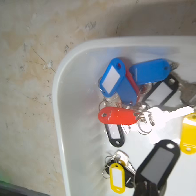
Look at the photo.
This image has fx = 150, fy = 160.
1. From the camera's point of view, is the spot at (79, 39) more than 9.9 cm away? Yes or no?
yes
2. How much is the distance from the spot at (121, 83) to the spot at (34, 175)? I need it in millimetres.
It's about 237 mm.
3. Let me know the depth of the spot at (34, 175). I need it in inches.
Roughly 11.5 in.
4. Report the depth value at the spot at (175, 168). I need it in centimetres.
Roughly 16.1 cm from the viewpoint.
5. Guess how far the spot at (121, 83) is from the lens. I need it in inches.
About 6.2 in.
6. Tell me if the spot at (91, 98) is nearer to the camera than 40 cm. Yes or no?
yes
